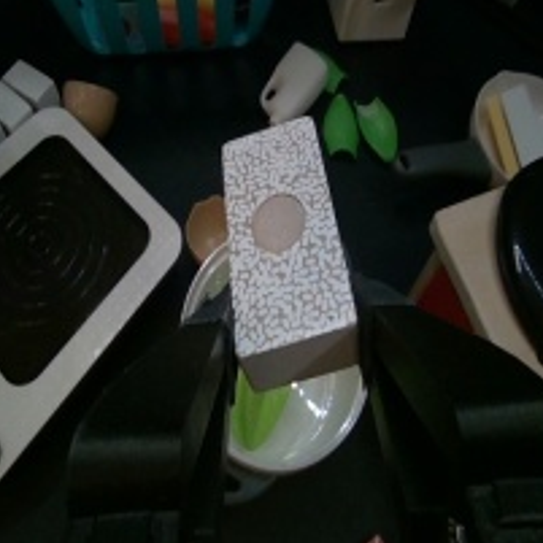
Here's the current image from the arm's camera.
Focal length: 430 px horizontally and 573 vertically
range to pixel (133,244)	28.9 centimeters
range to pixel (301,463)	23.1 centimeters
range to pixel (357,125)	39.9 centimeters
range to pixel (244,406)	25.6 centimeters
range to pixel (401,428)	11.3 centimeters
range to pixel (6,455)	23.5 centimeters
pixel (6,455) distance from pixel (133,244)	11.6 centimeters
